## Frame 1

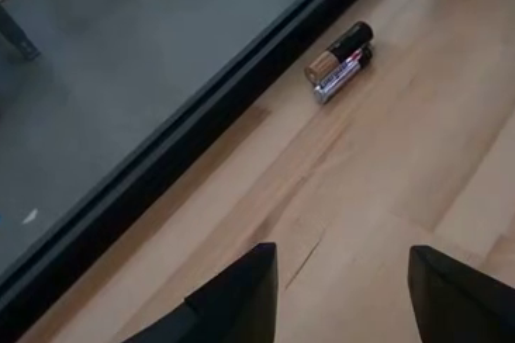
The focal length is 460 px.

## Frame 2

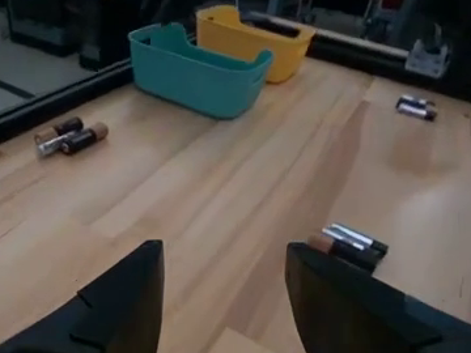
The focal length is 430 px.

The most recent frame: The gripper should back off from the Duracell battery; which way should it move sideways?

right

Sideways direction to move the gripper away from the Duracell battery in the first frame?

left

